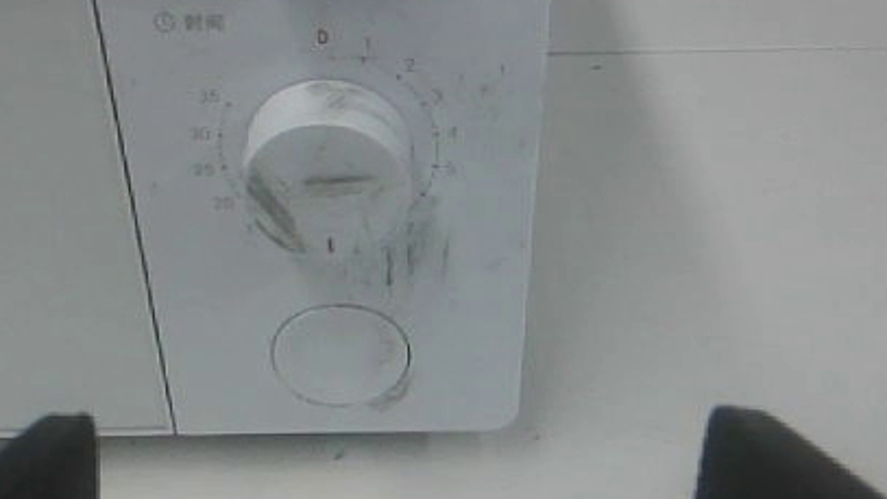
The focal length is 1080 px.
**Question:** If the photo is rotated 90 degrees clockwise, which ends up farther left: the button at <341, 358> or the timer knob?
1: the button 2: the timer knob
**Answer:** 1

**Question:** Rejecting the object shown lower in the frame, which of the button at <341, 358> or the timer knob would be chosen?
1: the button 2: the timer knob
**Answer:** 2

